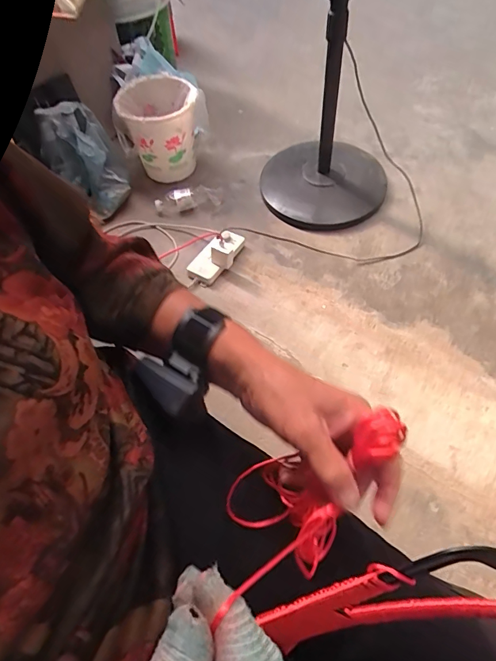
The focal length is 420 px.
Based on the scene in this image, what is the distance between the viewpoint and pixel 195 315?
34.2cm

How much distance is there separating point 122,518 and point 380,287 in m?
0.98

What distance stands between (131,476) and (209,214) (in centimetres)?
108.2

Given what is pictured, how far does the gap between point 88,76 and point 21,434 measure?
1399 mm

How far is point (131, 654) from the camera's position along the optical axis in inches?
10.60

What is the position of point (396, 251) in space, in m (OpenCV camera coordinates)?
(0.402, -0.215, 1.154)

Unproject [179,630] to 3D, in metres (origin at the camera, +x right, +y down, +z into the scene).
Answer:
(-0.027, 0.119, 0.168)

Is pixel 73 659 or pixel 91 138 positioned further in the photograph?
pixel 91 138

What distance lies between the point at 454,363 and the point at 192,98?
1035 mm

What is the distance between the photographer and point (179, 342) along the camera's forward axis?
34.6 cm

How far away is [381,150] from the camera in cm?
141.7

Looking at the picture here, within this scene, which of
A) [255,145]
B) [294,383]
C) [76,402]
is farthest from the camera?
[255,145]

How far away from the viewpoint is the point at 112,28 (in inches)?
52.36

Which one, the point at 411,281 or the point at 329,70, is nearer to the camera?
the point at 329,70

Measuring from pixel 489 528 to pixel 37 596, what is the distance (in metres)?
0.79

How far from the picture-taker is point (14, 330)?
0.779ft

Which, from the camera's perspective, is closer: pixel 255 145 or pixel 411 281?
pixel 411 281

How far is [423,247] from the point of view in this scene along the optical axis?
1.19 meters

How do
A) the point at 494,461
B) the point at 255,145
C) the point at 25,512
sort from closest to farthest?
the point at 25,512 < the point at 494,461 < the point at 255,145

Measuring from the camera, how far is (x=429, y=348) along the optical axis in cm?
98.6

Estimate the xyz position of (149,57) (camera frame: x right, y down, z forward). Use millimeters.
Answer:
(-328, -913, 1421)

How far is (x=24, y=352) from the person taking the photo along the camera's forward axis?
23.5 centimetres

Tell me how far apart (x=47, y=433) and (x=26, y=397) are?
24 mm
